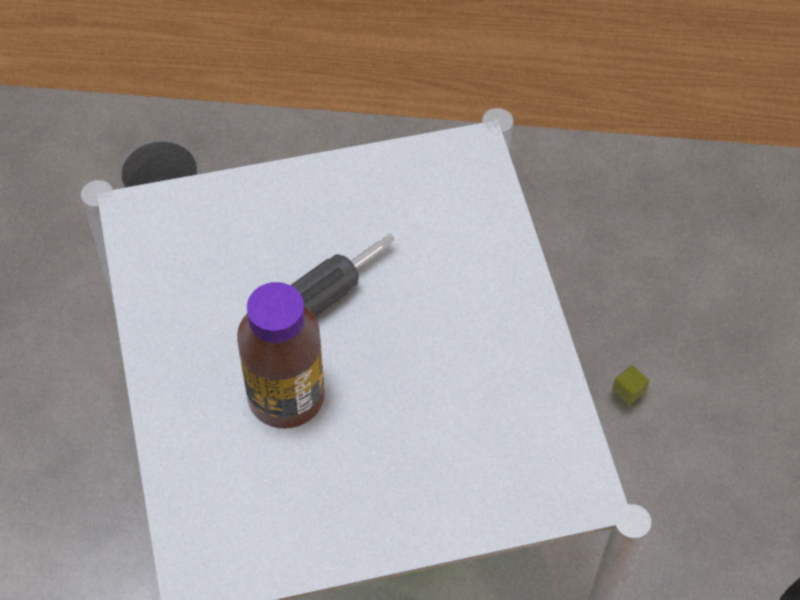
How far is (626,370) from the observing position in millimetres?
1177

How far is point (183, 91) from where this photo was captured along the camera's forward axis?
2435mm

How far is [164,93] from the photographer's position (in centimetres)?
243.2

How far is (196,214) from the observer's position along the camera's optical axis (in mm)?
935

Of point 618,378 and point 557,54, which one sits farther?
point 557,54

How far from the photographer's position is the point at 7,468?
1150 millimetres

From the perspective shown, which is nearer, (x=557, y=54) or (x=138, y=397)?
(x=138, y=397)

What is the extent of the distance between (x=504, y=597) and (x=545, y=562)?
0.042 m

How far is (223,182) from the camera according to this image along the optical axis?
3.111 feet

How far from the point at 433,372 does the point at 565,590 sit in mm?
301

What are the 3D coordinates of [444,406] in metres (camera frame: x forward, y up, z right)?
(0.866, -0.062, 0.026)

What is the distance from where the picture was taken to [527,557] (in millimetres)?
1110

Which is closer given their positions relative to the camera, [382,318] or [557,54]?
[382,318]

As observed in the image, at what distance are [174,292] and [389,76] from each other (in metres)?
1.596

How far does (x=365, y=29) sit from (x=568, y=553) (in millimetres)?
1543

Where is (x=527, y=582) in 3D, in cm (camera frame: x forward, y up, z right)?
(110.0, -20.9, 9.4)

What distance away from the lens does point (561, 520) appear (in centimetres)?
83.0
